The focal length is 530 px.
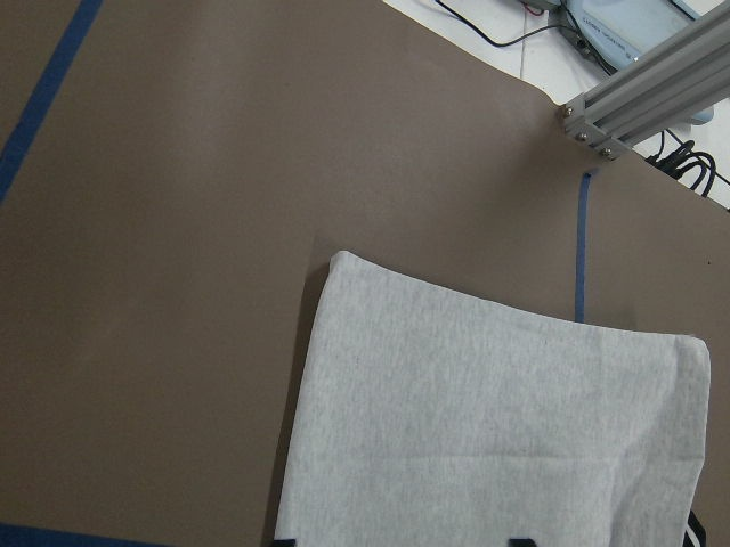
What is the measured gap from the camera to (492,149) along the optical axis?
0.432 m

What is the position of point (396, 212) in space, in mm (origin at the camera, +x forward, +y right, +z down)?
(370, 21, -45)

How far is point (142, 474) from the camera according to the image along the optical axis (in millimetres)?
255

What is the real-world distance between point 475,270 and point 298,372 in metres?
0.158

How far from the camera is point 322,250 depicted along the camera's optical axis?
335 millimetres

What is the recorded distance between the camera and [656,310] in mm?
479

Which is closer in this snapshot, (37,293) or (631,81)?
(37,293)

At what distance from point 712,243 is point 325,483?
1.601ft

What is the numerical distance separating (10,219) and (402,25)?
311 mm

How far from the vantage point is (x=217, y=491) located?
0.269m

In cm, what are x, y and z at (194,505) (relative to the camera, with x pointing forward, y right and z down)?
(26.2, -8.5, 11.3)

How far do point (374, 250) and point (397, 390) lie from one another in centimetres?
9.3

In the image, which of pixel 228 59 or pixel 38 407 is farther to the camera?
pixel 228 59

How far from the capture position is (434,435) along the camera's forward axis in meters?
0.336

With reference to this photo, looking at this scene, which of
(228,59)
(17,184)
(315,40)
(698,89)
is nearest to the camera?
(17,184)

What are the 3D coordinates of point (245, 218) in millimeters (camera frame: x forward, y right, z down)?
(316, -71, -35)

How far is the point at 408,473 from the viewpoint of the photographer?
321 millimetres

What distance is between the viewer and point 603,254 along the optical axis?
1.523ft

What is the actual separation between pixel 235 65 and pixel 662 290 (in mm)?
415

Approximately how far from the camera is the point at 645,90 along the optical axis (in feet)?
1.363

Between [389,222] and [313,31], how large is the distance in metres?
0.148

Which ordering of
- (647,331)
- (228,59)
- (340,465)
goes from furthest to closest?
(647,331) → (228,59) → (340,465)

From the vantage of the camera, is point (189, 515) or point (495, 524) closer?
point (189, 515)
